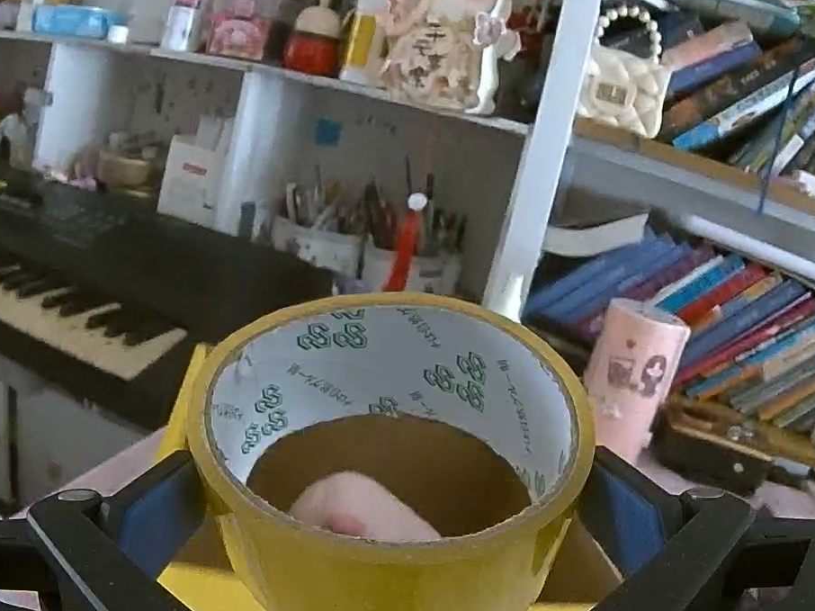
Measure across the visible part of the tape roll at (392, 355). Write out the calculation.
Real span: about 7.2 cm
Opposite edges: (200, 473), (591, 462)
Apparent span = sqrt((591 - 200)^2 + (473 - 462)^2) = 391 px
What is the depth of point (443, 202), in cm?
102.4
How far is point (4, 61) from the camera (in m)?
1.186
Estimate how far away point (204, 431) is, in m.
0.123
